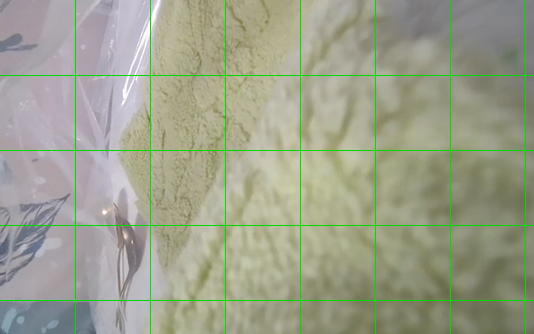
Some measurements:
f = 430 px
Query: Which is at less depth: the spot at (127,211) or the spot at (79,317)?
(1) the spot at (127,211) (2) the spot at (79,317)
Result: 1
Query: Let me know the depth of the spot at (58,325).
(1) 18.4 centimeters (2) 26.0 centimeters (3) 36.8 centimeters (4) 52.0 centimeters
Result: 4
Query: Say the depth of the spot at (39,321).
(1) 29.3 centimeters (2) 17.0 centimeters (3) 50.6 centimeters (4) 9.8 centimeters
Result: 3
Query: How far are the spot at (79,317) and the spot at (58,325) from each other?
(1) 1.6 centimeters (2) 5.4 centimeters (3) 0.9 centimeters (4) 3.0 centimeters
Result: 4
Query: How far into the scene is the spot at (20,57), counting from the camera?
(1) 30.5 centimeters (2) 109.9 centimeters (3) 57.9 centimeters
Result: 3
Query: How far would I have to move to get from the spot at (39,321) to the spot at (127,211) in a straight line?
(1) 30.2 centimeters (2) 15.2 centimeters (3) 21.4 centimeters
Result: 3
